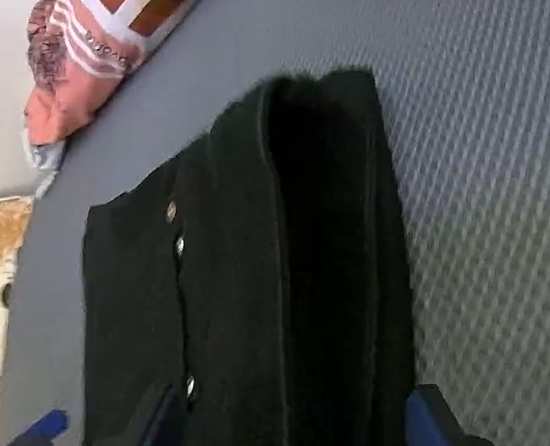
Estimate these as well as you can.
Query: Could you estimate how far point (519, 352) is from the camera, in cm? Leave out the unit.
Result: 13.1
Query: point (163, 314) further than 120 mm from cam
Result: Yes.
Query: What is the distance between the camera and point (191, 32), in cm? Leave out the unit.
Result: 47.7
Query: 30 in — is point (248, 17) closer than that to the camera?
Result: Yes.
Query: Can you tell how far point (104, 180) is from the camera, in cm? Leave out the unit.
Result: 53.3
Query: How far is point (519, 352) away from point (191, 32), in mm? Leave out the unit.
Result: 454
